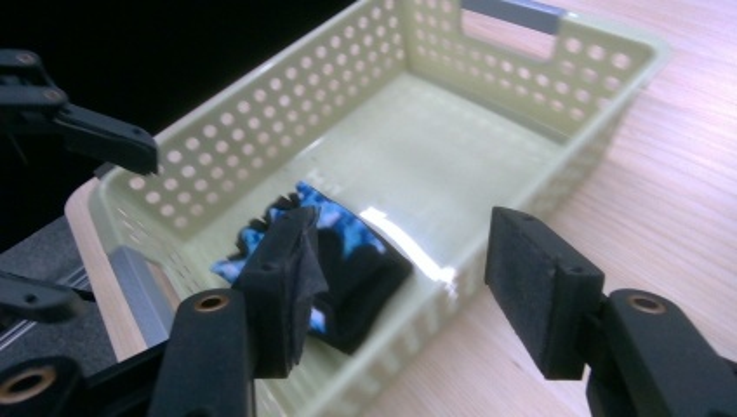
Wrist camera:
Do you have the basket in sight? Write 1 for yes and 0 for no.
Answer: 1
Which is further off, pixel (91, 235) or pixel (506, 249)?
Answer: Pixel (91, 235).
